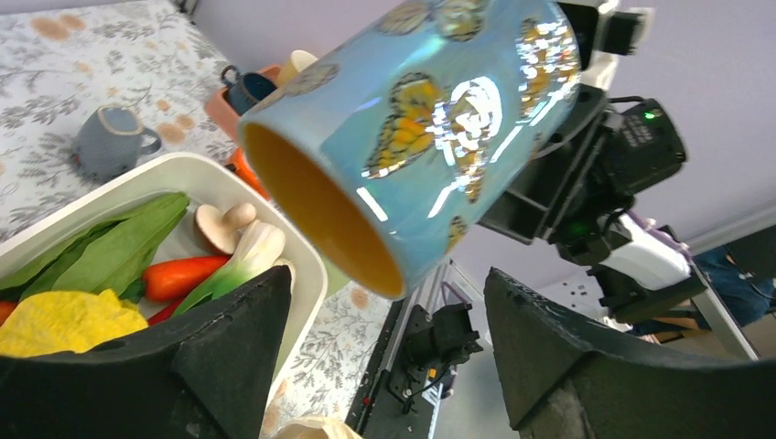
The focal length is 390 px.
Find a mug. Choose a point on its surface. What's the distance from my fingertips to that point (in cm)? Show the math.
Where the fingertips would meet: at (384, 273), depth ~ 14.9 cm
Mug: at (389, 142), depth ~ 10.9 cm
Ahead = object depth - fingertip depth = 10.9 - 14.9 = -4.0 cm
Right of the fingertips ~ 0.2 cm
Down from the fingertips ~ -4.1 cm
Straight-line distance = sqrt(ahead**2 + right**2 + down**2) = sqrt((-4.0)**2 + 0.2**2 + (-4.1)**2) = 5.7 cm
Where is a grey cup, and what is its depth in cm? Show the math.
Location: (109, 146)
Edges: (79, 163), (139, 121)
Size in the image = sqrt((139 - 79)**2 + (163 - 121)**2) = 73 px
True size ~ 8.5 cm
Distance from the camera = focal length * true size / size in the image = 390 * 8.5 / 73 = 45.4 cm
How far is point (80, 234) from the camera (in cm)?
38.7
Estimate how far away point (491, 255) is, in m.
0.926
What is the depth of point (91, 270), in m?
0.376
